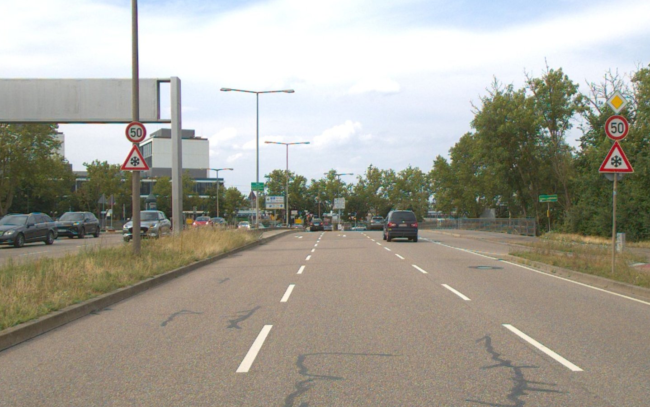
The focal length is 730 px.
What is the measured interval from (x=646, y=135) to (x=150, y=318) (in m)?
31.7

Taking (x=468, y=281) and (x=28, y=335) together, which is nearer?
(x=28, y=335)

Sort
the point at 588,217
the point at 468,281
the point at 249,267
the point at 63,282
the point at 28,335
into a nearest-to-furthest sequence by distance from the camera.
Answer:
the point at 28,335 < the point at 63,282 < the point at 468,281 < the point at 249,267 < the point at 588,217

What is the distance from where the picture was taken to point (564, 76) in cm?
4686

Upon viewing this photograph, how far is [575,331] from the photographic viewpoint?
9.56 meters

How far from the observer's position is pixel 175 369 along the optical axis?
7.38m

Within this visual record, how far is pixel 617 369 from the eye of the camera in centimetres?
702

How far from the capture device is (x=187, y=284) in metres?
17.1

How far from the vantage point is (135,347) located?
867 centimetres

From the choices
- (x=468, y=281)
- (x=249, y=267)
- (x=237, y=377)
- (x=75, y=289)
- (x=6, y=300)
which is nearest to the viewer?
(x=237, y=377)

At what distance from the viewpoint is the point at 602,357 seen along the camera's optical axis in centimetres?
771

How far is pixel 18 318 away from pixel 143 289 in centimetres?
555

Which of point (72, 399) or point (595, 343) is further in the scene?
point (595, 343)

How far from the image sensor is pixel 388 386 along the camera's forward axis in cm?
655

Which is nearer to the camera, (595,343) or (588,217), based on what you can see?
(595,343)

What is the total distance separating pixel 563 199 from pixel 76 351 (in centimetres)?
4231

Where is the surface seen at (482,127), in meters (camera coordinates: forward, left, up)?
(44.97, -9.78, 4.46)

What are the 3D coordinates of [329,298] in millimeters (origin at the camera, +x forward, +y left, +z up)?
(13509, -86, -1671)

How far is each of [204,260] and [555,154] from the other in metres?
28.6

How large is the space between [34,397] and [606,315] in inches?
325

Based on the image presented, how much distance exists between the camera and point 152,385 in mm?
6777

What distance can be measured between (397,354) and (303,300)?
534 centimetres

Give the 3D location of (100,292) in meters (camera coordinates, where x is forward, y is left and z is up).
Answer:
(13.48, 4.09, -1.54)
